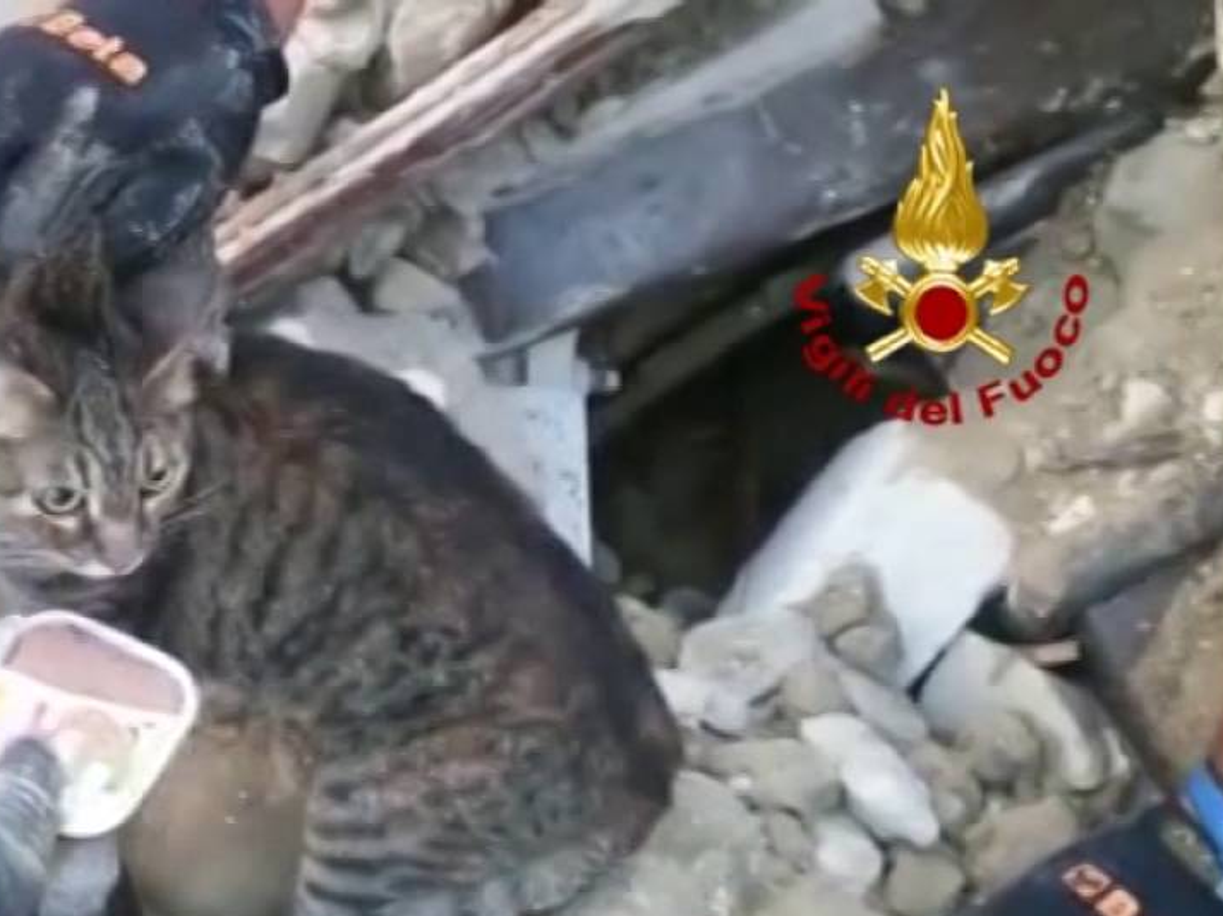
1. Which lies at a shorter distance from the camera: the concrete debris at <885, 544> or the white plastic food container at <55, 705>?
the white plastic food container
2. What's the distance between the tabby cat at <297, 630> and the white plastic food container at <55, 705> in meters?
about 0.15 m
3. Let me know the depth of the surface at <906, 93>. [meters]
about 1.41 m
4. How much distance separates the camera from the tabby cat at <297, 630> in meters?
about 1.39 m
